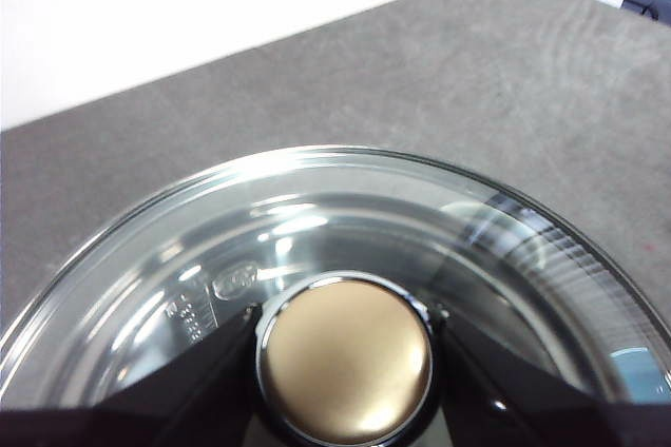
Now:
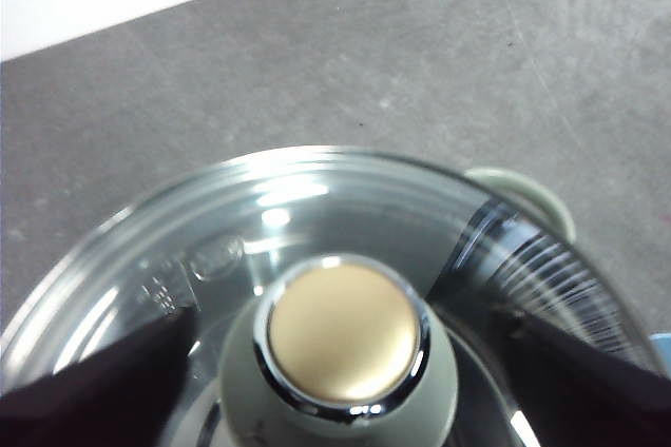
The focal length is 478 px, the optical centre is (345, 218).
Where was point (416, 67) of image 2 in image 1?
[412, 116]
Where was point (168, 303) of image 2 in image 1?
[194, 314]
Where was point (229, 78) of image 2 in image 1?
[244, 129]
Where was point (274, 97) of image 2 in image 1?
[284, 145]
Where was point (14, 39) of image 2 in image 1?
[52, 97]
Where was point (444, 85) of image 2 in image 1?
[439, 132]
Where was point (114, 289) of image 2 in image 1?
[150, 301]
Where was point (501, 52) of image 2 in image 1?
[490, 101]
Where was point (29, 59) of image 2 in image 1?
[64, 115]
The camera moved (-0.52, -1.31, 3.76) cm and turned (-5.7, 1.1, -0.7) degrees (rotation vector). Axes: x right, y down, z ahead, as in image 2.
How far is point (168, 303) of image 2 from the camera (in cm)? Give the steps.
In image 1: (194, 314)
Lens distortion: small
Corrected for the turn = (194, 314) rotated by (5.7, -1.1, 0.7) degrees = (185, 264)
Parallax in y = 264 - 303 = -39 px
Pixels from centre = 264 - 218 = 46 px
Depth = (focal length · move down - pixels from centre · move ahead) / parallax = (478 · (-1.31) - 46 · 3.76) / (-39) = (-626.18 - 172.96) / (-39) = -799.14 / (-39) = 20.5 cm
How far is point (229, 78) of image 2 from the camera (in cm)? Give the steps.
In image 1: (244, 129)
Lens distortion: small
Corrected for the turn = (244, 129) rotated by (5.7, -1.1, 0.7) degrees = (233, 77)
Parallax in x = 233 - 229 = 4 px, too small to triangulate
Depth by eye ≈ 48.6 cm
